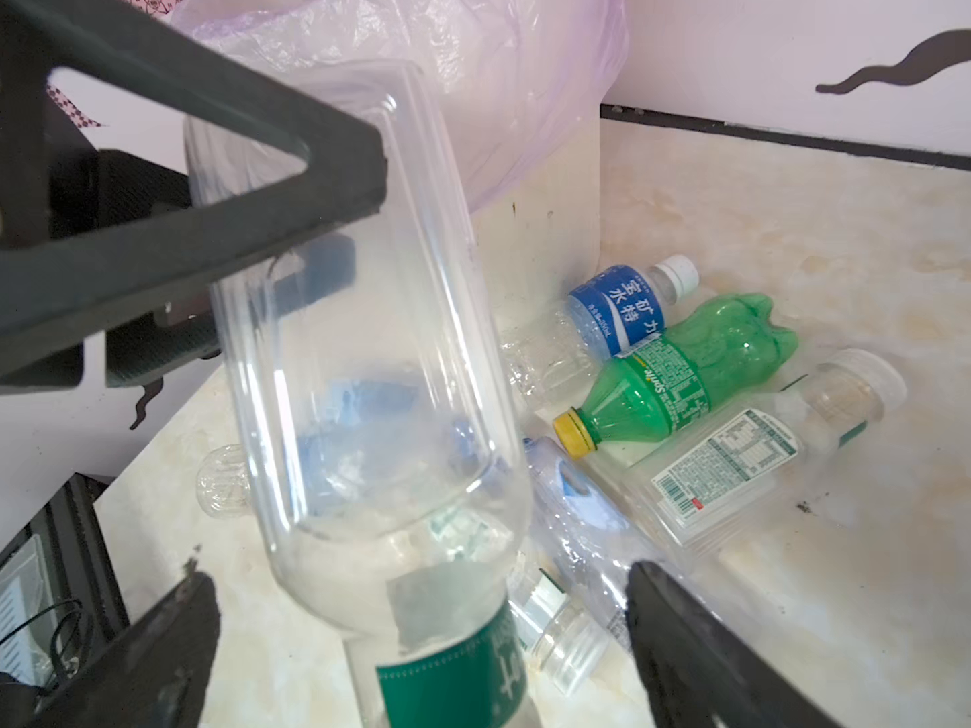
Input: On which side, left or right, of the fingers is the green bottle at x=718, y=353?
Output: Right.
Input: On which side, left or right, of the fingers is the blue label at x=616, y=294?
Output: Right.
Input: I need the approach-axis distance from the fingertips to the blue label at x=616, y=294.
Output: 24.6 cm.
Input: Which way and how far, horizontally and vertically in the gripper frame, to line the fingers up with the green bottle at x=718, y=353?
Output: Right by 19.5 cm and down by 5.5 cm.
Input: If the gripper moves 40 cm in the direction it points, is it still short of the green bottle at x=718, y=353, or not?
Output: No.
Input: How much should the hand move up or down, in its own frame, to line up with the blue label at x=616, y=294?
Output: Down by 4.0 cm.
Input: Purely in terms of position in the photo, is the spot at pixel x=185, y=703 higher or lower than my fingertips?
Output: Lower.
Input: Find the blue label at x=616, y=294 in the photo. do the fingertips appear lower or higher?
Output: Lower.
